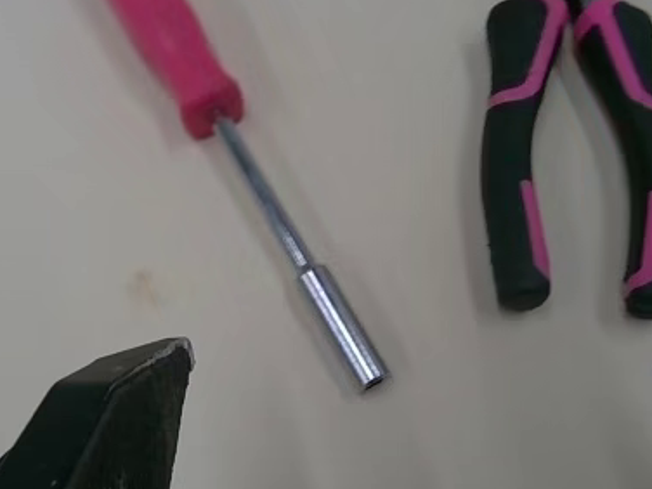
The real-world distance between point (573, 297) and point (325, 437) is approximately 2.8 inches.
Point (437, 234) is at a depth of 7.1 inches.
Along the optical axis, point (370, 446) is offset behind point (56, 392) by 3.3 inches.
